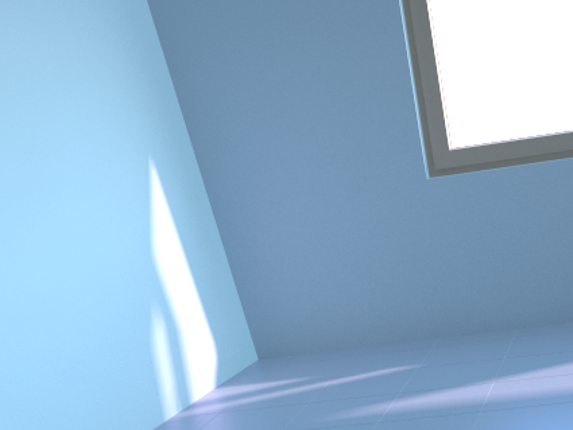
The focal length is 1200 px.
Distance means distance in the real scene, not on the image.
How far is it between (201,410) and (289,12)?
181cm

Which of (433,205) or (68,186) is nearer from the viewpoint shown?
(68,186)

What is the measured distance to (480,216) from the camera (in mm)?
5193

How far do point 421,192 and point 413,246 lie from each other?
0.24 meters

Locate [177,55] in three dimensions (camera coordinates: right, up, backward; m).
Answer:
(-0.49, 0.71, -5.50)

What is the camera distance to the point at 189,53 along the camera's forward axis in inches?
216

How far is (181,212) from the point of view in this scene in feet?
17.0

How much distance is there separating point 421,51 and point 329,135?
1.80 ft

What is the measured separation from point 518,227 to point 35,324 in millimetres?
2221

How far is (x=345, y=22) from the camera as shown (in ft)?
17.3

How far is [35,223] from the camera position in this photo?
4020 millimetres

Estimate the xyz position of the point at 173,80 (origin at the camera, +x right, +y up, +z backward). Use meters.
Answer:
(-0.50, 0.61, -5.51)

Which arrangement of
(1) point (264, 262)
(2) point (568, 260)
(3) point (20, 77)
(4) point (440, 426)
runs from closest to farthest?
(4) point (440, 426), (3) point (20, 77), (2) point (568, 260), (1) point (264, 262)

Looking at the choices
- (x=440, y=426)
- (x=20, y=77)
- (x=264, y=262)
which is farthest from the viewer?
(x=264, y=262)

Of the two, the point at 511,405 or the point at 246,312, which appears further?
the point at 246,312

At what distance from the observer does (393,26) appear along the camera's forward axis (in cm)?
521

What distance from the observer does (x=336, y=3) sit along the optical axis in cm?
527

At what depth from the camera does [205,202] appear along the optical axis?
18.0 ft

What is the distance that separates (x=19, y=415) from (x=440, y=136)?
2.34 m

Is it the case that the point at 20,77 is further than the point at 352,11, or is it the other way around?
the point at 352,11

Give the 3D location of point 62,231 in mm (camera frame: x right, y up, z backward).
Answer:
(-755, -57, -4174)

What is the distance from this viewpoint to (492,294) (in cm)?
522

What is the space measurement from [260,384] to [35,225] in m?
1.37
